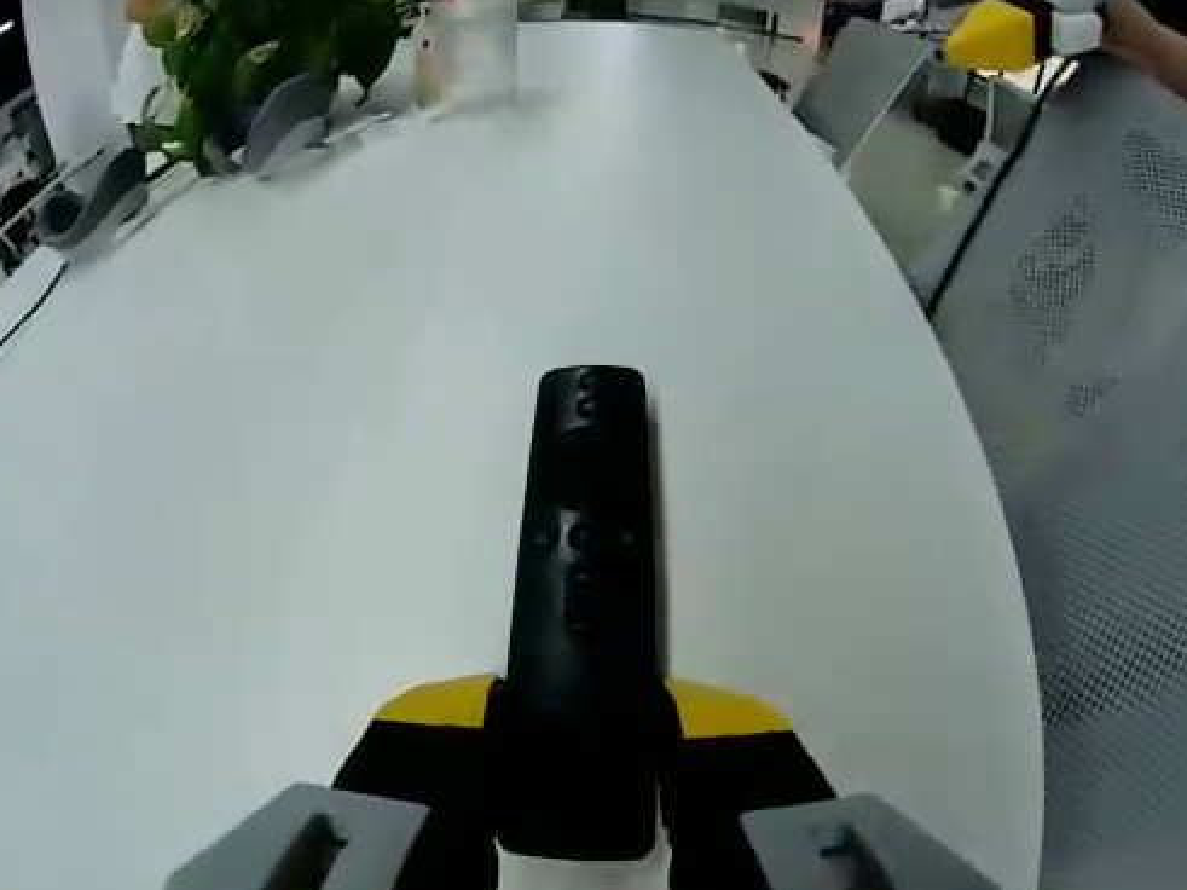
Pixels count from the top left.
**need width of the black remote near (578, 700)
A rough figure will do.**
About 36 mm across.

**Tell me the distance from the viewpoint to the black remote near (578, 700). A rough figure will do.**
That's 102 mm.

